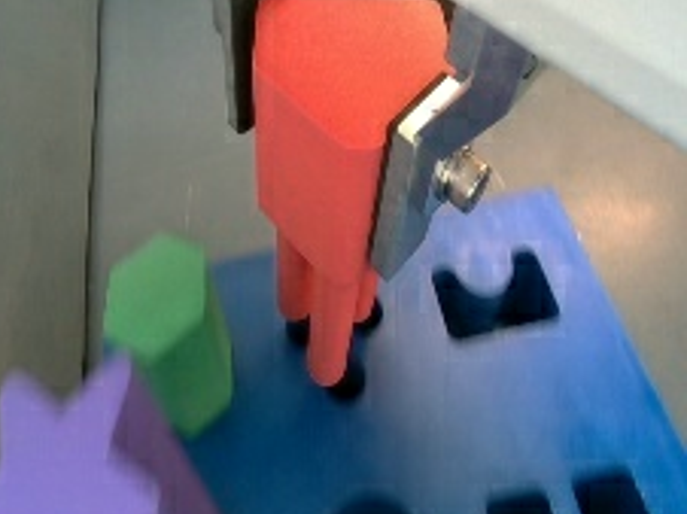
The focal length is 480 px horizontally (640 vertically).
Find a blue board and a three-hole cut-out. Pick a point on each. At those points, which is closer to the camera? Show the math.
Blue board: at (539, 469), depth: about 17.9 cm
Three-hole cut-out: at (530, 299), depth: about 23.3 cm
Comparison: 17.9 < 23.3
Closer to the camera: blue board
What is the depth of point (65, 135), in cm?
34.2
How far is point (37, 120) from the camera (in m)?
0.33
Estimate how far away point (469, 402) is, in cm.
19.4
